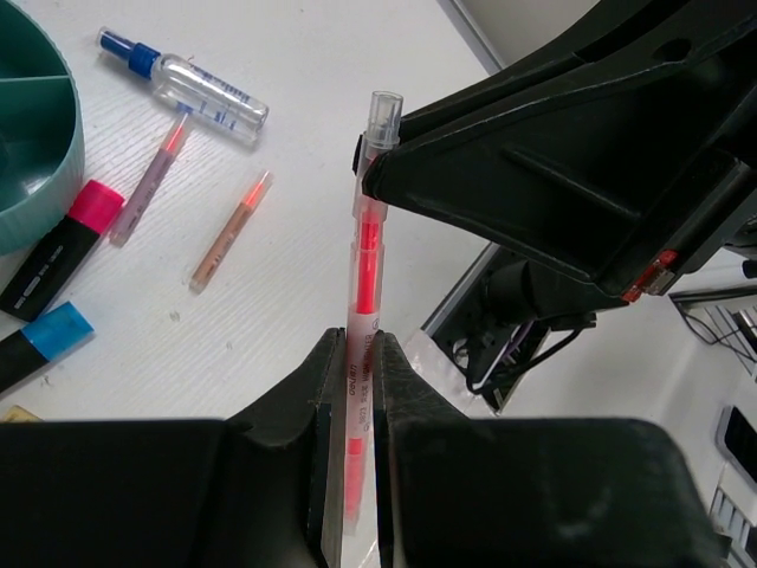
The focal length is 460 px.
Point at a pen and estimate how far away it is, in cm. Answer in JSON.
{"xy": [211, 260], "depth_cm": 35.8}
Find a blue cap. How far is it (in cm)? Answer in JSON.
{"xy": [62, 328], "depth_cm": 29.8}
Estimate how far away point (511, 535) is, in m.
0.029
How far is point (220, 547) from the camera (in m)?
0.041
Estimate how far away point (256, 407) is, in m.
0.085
